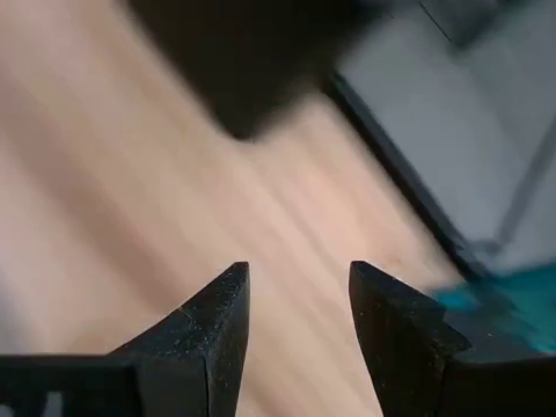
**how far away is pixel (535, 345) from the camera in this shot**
30.4 cm

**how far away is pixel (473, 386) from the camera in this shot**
5.2 cm

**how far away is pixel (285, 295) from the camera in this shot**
31.0 cm

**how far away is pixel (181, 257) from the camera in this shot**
27.7 cm

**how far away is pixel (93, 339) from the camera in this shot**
23.3 cm

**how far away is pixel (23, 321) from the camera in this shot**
21.7 cm

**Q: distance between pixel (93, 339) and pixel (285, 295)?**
14.5 cm

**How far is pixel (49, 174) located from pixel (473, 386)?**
27.2 cm

